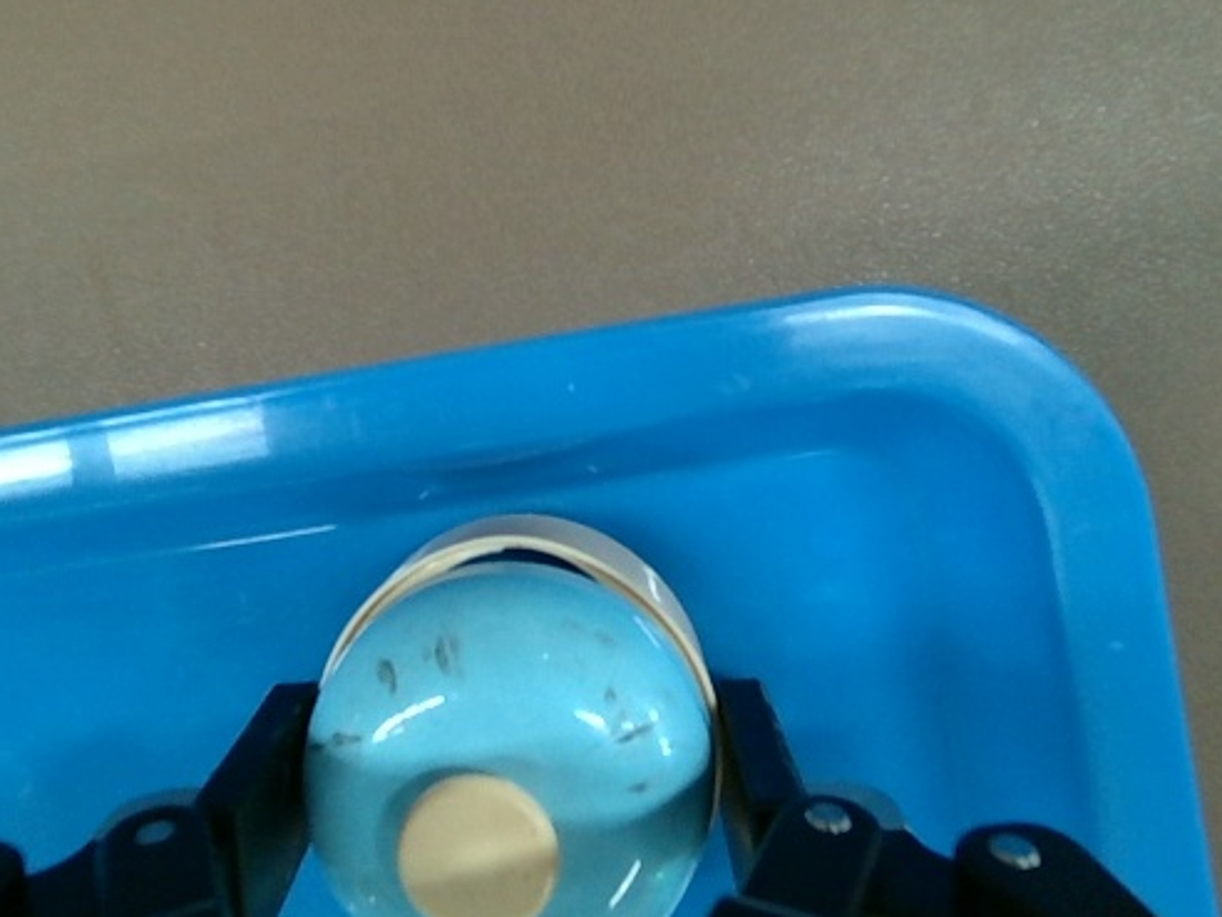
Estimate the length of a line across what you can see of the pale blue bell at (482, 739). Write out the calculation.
Real size ≈ 5.5 cm
Edges: (306, 739), (716, 739)
Size in the image = 716 - 306 = 410 px
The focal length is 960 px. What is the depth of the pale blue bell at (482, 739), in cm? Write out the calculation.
Distance = focal length × real size / size in the image = 960 × 5.5 / 410 = 12.9 cm
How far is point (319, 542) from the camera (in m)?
0.160
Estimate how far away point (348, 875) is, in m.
0.123
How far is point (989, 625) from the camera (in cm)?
13.5
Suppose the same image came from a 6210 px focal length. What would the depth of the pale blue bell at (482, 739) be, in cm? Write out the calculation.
Distance = focal length × real size / size in the image = 6210 × 5.5 / 410 = 83.3 cm
